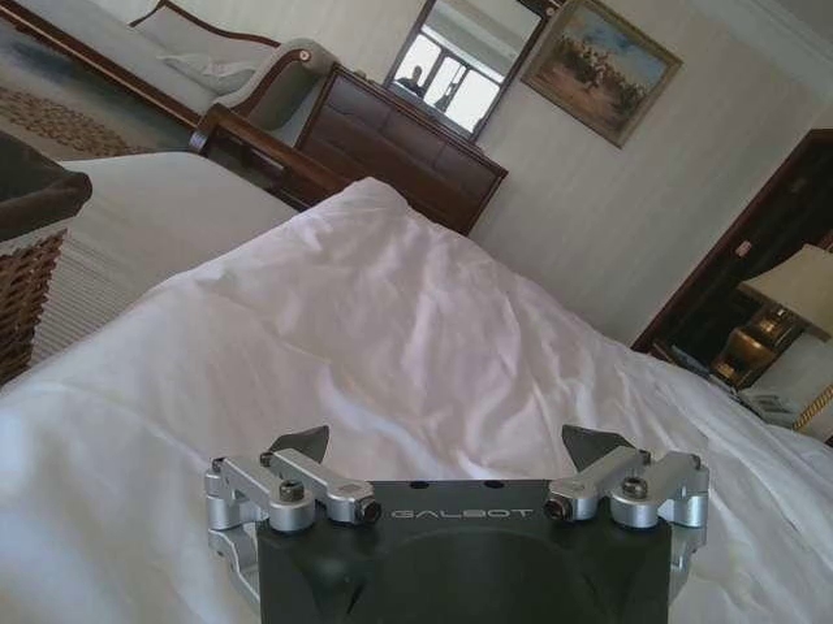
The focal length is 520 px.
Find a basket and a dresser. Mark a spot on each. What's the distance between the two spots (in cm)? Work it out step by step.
Basket: at (27, 267), depth: about 44.8 cm
Dresser: at (362, 133), depth: about 294.9 cm
Gap in the image plane: about 102.6 cm
Depth gap = 294.9 - 44.8 = 250.1 cm
Straight-line distance = sqrt(gap in the image plane^2 + depth gap^2) = sqrt(102.6^2 + 250.1^2) = 270.3 cm
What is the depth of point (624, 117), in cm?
328.7
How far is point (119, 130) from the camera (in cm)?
264.4
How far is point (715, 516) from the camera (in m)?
0.778
